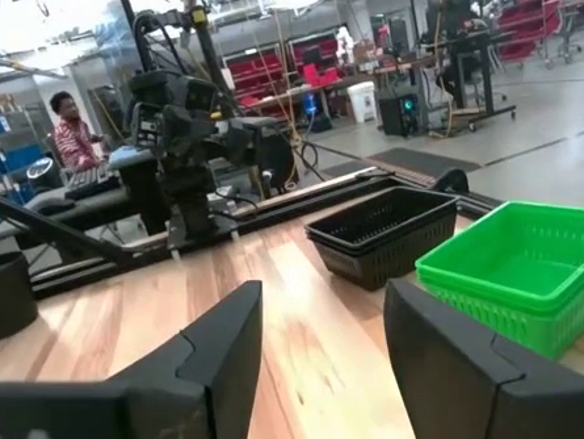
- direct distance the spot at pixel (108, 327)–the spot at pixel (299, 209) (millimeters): 389
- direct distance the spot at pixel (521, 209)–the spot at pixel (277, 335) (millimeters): 280
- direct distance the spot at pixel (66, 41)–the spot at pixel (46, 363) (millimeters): 4064
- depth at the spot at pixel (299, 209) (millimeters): 800
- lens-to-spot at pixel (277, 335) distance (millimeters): 450
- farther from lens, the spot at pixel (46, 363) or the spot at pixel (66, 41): spot at pixel (66, 41)
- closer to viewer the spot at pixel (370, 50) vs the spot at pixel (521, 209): spot at pixel (521, 209)
